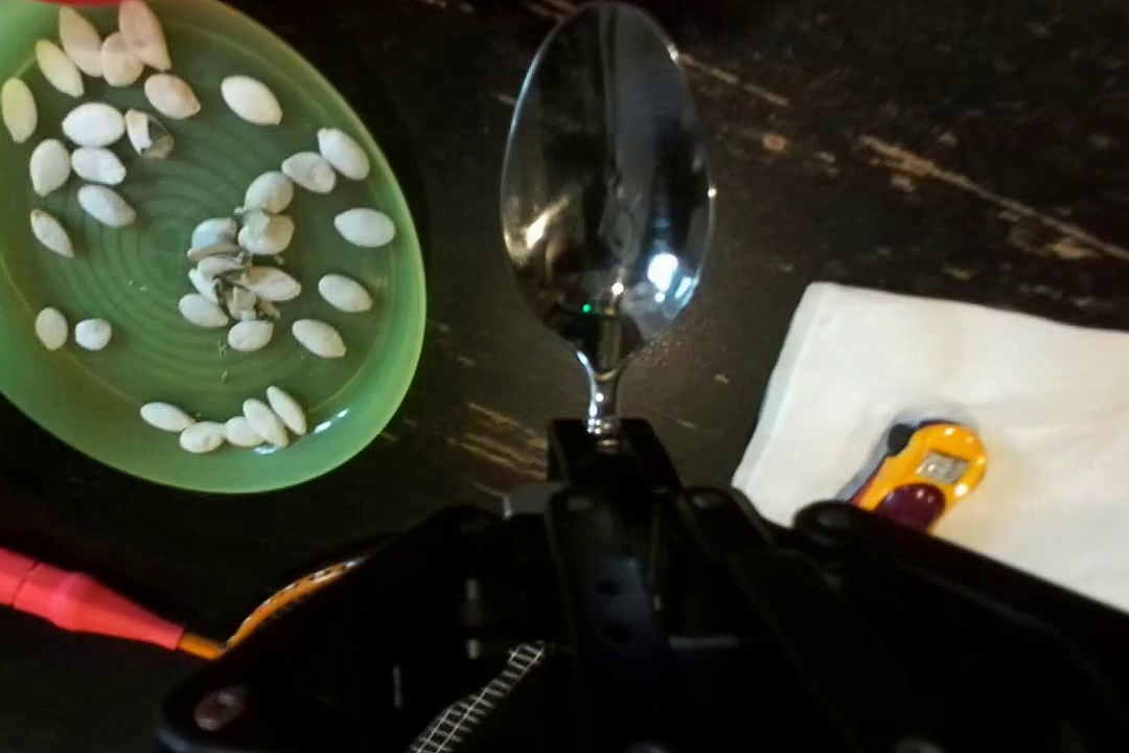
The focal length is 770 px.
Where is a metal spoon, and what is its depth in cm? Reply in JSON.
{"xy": [606, 184], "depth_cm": 14.6}
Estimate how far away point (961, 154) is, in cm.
22.4
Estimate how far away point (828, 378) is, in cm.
26.6
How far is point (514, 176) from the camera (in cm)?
15.4
